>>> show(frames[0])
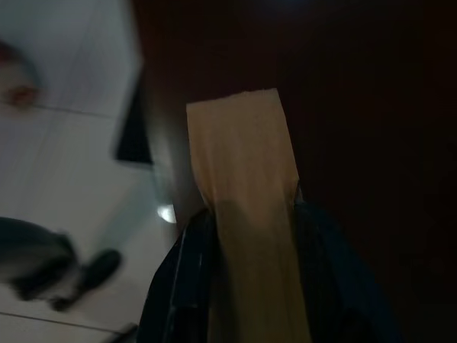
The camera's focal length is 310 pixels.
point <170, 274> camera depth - 7.5cm.
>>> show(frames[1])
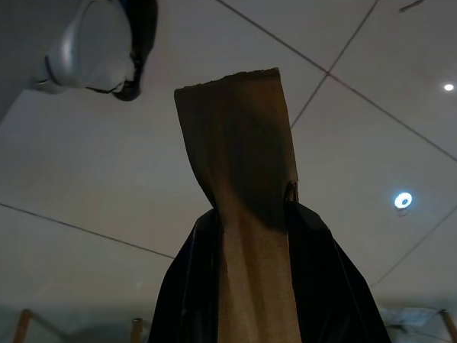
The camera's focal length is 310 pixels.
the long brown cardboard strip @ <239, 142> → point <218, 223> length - 2.8cm.
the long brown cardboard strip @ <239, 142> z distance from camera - 10.2cm.
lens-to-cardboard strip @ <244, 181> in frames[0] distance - 10.5cm.
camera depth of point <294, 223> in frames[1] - 9.7cm.
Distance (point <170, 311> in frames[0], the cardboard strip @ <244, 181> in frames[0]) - 5.0cm.
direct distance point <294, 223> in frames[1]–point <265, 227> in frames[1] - 1.2cm.
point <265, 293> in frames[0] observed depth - 9.5cm.
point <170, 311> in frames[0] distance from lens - 6.7cm.
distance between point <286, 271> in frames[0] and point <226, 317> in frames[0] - 2.3cm.
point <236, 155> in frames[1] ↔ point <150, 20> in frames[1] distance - 51.6cm.
